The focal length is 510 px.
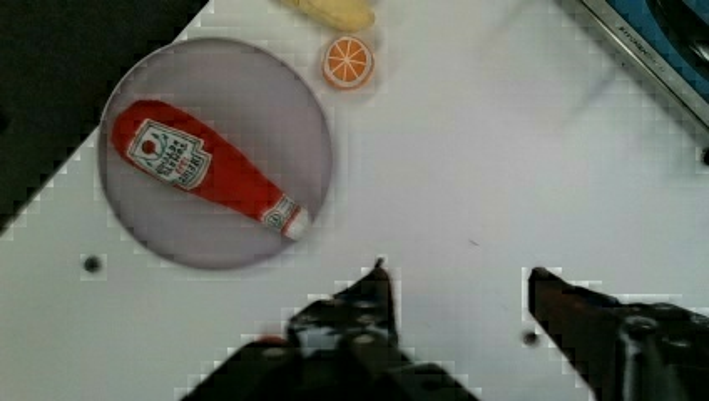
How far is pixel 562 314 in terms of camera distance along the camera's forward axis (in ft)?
0.489

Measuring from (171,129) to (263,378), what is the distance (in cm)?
47.2

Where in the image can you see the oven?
[652, 42]

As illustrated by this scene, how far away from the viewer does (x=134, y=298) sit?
1.876 feet

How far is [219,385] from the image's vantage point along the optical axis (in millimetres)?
91

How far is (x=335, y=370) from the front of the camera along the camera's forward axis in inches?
3.95

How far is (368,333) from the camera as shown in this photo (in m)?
0.112

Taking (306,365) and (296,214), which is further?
(296,214)

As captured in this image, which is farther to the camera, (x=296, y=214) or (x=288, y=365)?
(x=296, y=214)

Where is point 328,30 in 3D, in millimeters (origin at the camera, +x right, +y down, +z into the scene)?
(-37, -182, 572)

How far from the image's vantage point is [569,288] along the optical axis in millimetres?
148

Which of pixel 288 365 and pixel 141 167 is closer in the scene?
pixel 288 365

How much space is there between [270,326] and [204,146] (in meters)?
0.209

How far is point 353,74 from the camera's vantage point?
0.562 metres

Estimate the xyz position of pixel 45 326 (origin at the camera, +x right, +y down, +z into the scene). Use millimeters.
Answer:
(-346, 144, 566)

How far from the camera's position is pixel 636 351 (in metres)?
0.115

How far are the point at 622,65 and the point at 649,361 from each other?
56.0 cm

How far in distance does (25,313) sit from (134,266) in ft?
0.421
